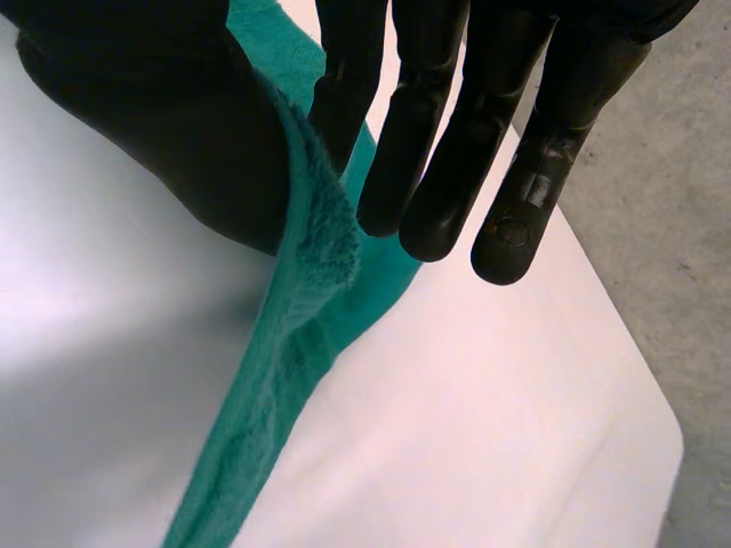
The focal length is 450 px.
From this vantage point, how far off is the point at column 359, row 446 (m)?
0.318 metres
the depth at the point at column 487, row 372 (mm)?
432 millimetres
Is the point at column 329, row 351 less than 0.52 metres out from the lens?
Yep
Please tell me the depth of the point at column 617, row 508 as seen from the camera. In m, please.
0.491 metres
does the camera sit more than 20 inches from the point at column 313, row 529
Nope
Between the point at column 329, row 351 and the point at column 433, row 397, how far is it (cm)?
10.8 centimetres
